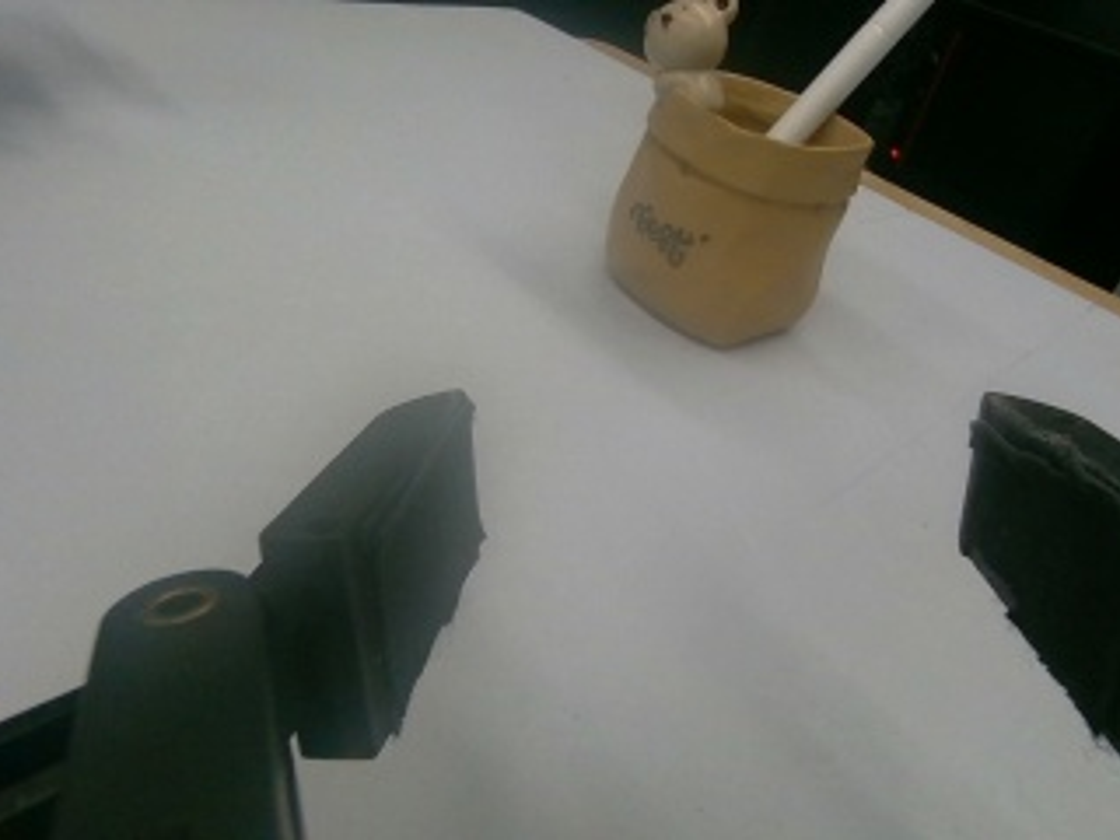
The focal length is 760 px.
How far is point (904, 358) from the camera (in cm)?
30.8
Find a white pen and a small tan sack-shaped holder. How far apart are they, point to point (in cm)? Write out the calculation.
White pen: at (813, 103), depth ≈ 25.9 cm
Small tan sack-shaped holder: at (729, 201), depth ≈ 24.7 cm
Difference in the image plane ≈ 4.8 cm
Depth difference = 25.9 - 24.7 = 1.2 cm
Straight-line distance = √(difference in the image plane² + depth difference²) = √(4.8² + 1.2²) = 4.9 cm
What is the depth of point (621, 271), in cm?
28.8
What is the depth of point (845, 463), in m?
0.242
